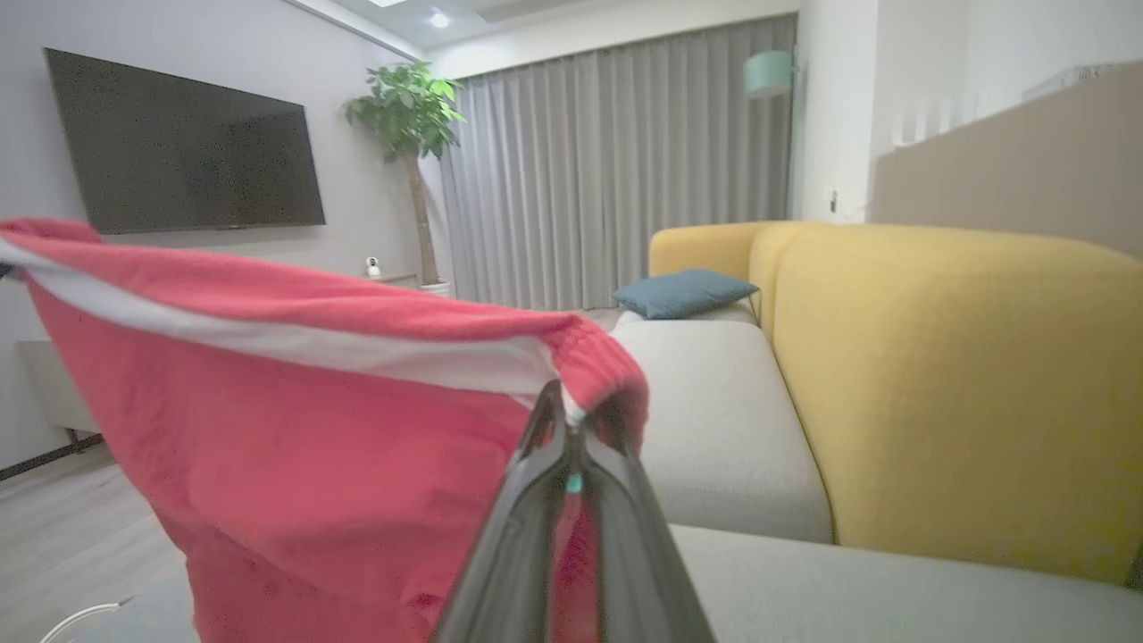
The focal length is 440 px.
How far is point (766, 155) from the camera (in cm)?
330.2
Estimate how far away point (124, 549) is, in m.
1.128
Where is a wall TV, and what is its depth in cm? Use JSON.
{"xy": [182, 148], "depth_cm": 204.5}
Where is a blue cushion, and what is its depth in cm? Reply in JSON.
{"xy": [682, 294], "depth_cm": 175.9}
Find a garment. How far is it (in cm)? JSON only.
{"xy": [312, 446], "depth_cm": 13.1}
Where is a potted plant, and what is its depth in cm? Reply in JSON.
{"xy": [405, 115], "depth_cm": 317.0}
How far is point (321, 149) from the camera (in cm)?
285.9
